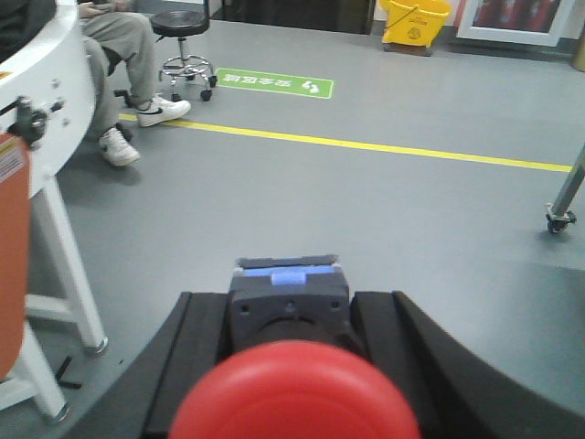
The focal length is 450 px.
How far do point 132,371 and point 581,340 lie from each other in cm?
166.7

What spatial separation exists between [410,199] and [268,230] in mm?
646

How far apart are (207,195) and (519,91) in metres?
2.149

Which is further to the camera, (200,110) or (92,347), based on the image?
(200,110)

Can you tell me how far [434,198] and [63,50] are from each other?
1.509 metres

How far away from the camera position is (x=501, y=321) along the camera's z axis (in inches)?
57.44

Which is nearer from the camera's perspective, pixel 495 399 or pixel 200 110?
pixel 495 399

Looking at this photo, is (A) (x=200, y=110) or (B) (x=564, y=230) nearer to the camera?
(B) (x=564, y=230)

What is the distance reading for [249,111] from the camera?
8.286 feet

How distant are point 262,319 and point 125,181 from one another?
2.002 metres

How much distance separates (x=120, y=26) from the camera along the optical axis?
6.724ft

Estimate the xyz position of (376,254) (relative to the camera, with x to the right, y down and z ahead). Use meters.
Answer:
(0.314, 0.186, 1.672)

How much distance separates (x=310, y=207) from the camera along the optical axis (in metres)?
1.874

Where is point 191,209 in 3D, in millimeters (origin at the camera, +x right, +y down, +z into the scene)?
(-405, 22, 1831)

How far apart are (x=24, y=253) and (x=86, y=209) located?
1.082 metres

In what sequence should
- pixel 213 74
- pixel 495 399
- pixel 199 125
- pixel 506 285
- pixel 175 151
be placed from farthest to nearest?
pixel 213 74, pixel 199 125, pixel 175 151, pixel 506 285, pixel 495 399

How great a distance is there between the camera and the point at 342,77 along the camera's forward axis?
9.670ft

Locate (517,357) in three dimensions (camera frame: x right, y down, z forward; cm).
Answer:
(67.7, 45.7, 135.9)

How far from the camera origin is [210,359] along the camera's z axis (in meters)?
0.091

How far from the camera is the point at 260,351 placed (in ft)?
0.247

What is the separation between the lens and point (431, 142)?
7.671ft

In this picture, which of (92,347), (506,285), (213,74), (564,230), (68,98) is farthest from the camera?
(213,74)

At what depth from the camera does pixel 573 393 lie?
127.1 centimetres
